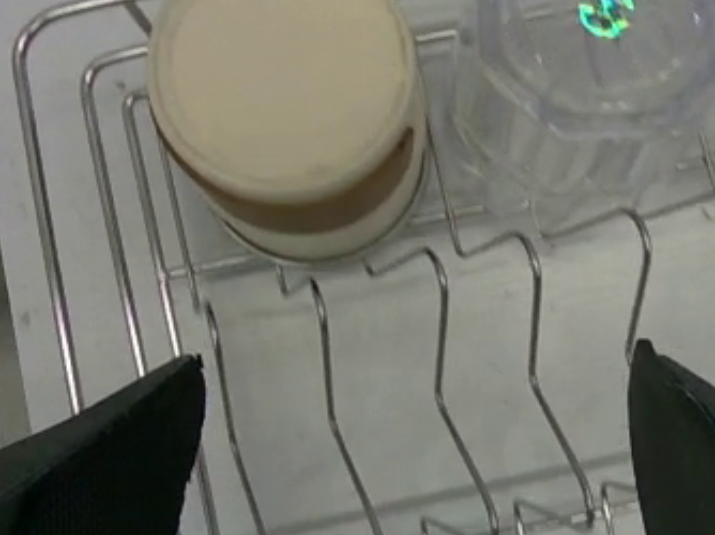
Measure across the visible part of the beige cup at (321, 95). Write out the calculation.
True span ≈ 6.2 cm
Endpoints: (159, 126), (418, 78)
Apparent span = √((418 − 159)² + (126 − 78)²) = 263 px
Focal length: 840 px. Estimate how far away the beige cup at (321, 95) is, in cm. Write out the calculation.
Distance from the camera = focal length × true span ÷ apparent span = 840 × 6.2 ÷ 263 = 19.8 cm
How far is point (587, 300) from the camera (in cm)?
30.5
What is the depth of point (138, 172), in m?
0.30
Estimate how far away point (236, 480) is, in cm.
30.1
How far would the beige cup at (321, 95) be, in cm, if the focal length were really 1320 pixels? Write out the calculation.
Distance from the camera = focal length × true span ÷ apparent span = 1320 × 6.2 ÷ 263 = 31.1 cm
